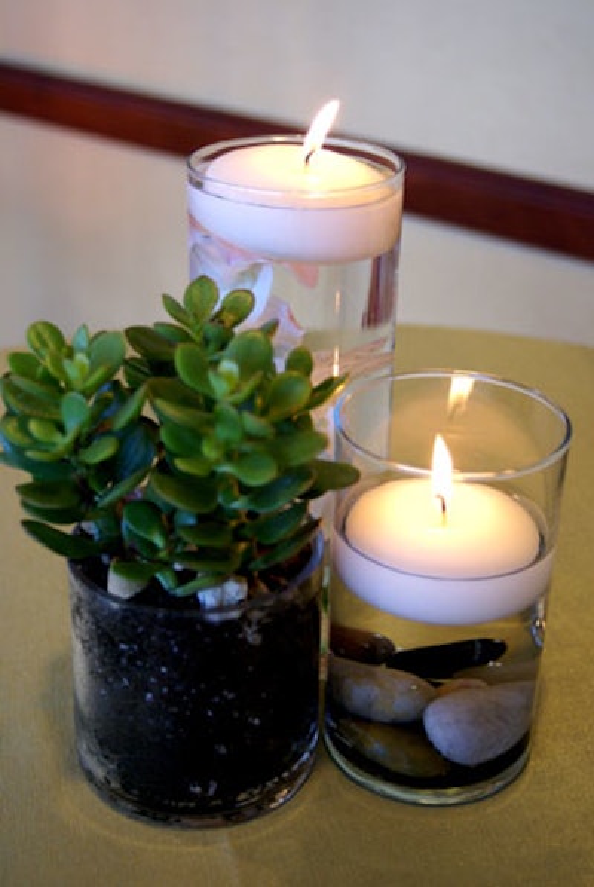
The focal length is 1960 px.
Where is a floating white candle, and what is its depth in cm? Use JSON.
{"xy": [441, 551], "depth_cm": 68.8}
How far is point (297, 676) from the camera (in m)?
0.70
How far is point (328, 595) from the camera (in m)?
0.73
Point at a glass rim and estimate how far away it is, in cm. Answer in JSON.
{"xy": [449, 375], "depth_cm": 76.2}
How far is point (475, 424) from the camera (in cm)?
77.9
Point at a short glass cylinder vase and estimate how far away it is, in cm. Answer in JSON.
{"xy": [440, 580], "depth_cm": 67.8}
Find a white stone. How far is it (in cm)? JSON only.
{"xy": [478, 721], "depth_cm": 70.3}
